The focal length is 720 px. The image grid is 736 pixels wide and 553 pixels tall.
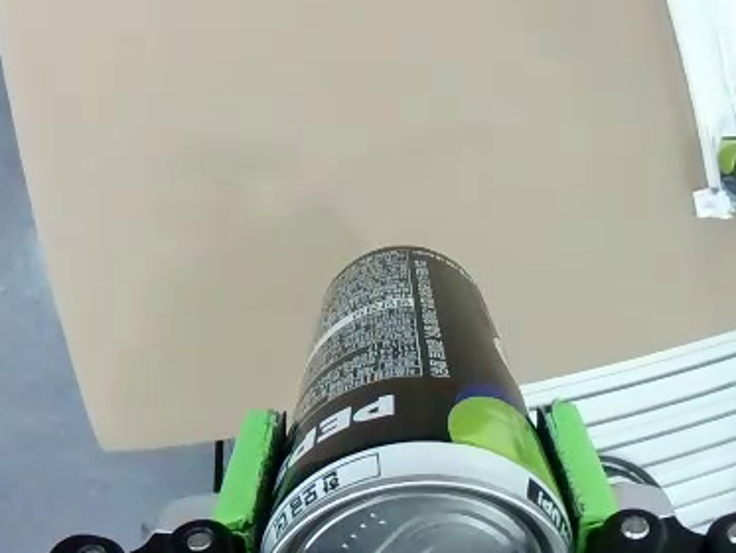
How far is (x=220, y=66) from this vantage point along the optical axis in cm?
48.1

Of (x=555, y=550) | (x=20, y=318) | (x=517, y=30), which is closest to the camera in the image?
(x=555, y=550)

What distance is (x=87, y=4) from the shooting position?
47.7 centimetres

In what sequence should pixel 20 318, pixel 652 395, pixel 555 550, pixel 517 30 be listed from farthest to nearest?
1. pixel 20 318
2. pixel 652 395
3. pixel 517 30
4. pixel 555 550

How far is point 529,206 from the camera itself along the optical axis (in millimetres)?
485

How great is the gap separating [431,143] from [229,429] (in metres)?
0.259

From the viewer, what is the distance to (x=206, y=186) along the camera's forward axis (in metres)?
0.497

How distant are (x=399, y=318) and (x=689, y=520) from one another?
66.4 cm

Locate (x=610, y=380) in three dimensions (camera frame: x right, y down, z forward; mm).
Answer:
(233, 101, 656)

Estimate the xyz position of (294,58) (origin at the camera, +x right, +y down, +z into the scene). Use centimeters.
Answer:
(-4.9, -15.0, 47.6)

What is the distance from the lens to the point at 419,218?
492 millimetres

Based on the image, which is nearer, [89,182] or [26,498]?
[89,182]

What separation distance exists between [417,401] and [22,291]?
155.5cm

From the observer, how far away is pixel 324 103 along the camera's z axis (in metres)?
0.481

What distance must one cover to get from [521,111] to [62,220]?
1.141ft

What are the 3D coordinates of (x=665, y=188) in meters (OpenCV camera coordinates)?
(0.213, -0.059, 0.477)

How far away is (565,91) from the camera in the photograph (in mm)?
469

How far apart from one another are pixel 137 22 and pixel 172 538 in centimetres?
45.6

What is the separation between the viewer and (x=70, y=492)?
5.123ft

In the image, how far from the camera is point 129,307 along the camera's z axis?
20.38 inches

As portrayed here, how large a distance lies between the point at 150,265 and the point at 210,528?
16.83 inches

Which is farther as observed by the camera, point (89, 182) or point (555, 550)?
point (89, 182)
